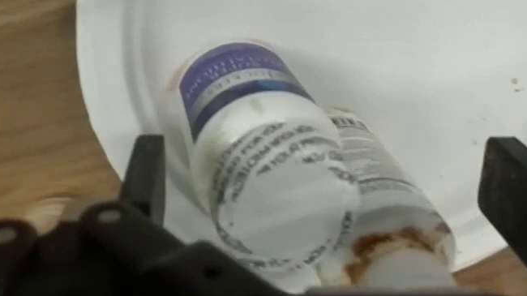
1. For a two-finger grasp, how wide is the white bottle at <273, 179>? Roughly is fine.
4 cm
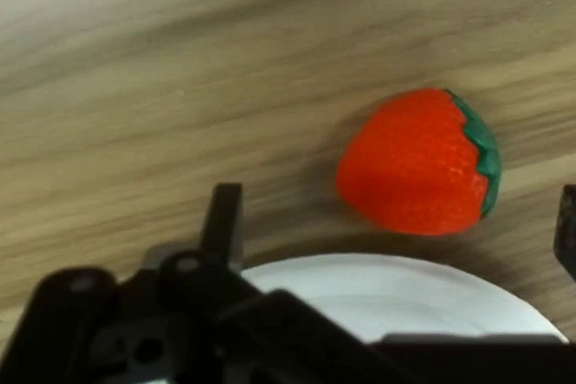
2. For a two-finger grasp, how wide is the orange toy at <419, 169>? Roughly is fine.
4 cm
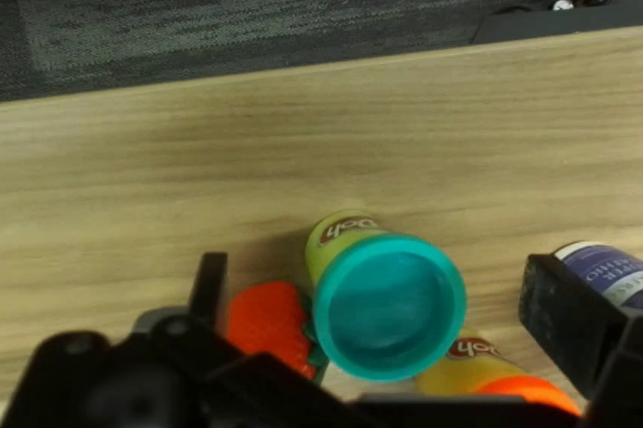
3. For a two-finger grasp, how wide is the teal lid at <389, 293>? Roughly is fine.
5 cm
